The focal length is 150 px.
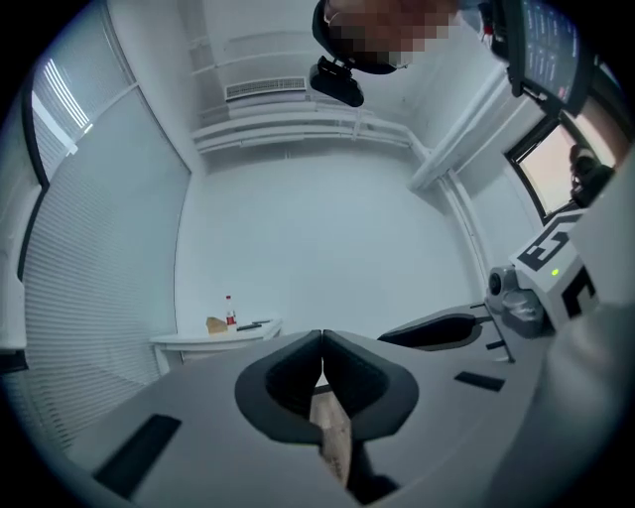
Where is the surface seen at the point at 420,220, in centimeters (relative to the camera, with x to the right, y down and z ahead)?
(128.0, -42.6, 168.5)

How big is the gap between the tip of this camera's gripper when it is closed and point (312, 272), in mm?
1250

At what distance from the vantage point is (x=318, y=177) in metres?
1.689

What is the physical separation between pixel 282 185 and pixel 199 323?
64.57 inches

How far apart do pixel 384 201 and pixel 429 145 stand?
1204mm

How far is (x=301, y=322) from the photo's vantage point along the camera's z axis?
1216 mm

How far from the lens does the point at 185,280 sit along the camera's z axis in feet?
3.367

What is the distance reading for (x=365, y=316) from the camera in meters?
1.291

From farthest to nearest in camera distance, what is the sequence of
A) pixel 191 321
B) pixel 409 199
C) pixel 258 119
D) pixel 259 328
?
pixel 409 199
pixel 258 119
pixel 191 321
pixel 259 328

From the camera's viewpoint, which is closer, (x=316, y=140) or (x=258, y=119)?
(x=258, y=119)

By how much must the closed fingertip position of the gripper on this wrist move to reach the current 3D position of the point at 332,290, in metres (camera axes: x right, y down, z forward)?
(0.108, 0.275, 1.218)

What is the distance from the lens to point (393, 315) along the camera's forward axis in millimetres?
1317

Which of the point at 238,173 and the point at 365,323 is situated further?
the point at 238,173

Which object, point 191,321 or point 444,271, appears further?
point 444,271

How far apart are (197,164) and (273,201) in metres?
1.105

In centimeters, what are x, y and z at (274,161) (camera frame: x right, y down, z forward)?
(-59.1, -120.2, 171.0)

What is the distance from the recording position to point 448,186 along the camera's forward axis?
149.3 centimetres

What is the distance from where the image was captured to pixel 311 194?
1.596 m

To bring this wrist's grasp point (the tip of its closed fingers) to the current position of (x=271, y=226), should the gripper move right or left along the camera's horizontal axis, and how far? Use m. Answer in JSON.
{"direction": "left", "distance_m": 0.491}

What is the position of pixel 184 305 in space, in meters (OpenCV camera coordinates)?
(-1.107, 0.417, 0.934)

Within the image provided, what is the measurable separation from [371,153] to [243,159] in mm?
1844

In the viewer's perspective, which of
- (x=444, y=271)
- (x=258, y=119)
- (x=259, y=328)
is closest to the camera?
(x=259, y=328)

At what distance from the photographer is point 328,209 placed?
156.5 cm

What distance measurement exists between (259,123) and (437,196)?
8.649 feet

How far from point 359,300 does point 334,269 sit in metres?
0.369

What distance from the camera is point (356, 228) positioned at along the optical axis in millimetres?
1535

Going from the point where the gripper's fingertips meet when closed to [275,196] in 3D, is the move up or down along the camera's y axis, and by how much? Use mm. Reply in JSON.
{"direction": "up", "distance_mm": 679}
